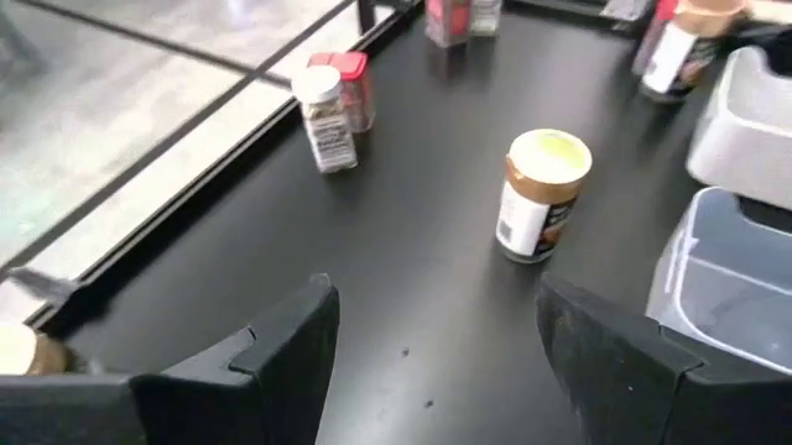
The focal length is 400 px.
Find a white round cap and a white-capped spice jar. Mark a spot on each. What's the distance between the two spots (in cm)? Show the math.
White round cap: at (548, 153), depth ~ 31.7 cm
White-capped spice jar: at (317, 80), depth ~ 40.1 cm
Difference across the image ~ 21.9 cm
Depth difference = 40.1 - 31.7 = 8.4 cm
Distance = sqrt(difference across the image**2 + depth difference**2) = sqrt(21.9**2 + 8.4**2) = 23.5 cm
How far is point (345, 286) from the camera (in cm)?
38.8
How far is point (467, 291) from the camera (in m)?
0.37
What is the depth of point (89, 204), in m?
1.74
